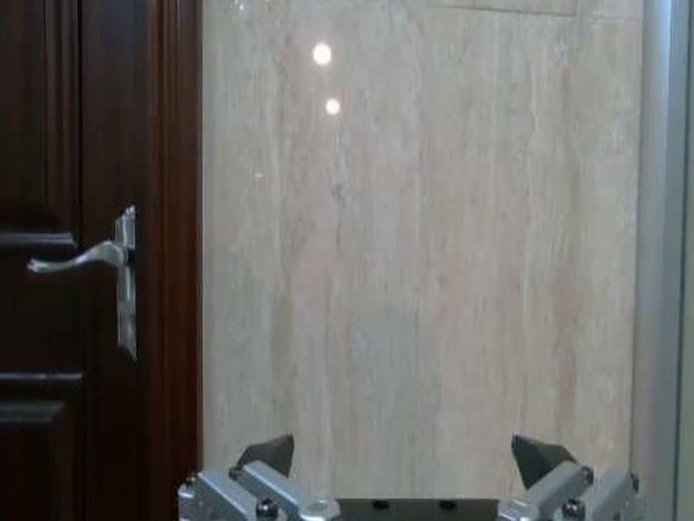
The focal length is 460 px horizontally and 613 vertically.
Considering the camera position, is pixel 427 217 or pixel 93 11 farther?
pixel 93 11

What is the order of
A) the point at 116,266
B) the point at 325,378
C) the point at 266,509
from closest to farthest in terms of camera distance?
1. the point at 266,509
2. the point at 325,378
3. the point at 116,266

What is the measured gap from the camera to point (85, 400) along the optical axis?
2.052ft

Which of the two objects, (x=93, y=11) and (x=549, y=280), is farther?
(x=93, y=11)

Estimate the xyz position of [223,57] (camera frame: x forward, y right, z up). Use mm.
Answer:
(531, -137, 170)

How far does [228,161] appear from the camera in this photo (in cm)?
52.9

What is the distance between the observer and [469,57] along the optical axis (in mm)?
530

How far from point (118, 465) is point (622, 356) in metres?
0.661

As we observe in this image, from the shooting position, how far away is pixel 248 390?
0.525 meters

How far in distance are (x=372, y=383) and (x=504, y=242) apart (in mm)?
199

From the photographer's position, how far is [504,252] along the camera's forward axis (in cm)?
52.7

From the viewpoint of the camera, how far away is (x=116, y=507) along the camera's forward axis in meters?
0.623

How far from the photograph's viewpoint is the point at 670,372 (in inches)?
19.30

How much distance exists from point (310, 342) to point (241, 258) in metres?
0.106

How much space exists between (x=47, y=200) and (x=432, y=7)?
52.7 centimetres

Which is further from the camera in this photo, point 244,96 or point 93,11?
point 93,11

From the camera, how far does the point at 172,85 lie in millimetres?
513

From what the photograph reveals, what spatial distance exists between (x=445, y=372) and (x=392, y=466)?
0.342 ft

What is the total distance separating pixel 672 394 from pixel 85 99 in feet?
2.553

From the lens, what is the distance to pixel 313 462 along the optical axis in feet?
1.718

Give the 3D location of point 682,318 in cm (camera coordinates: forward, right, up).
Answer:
(48.9, 38.4, -5.0)

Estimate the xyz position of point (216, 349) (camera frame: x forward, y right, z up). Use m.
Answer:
(0.526, -0.148, -0.077)

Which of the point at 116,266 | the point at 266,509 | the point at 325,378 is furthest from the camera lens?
the point at 116,266
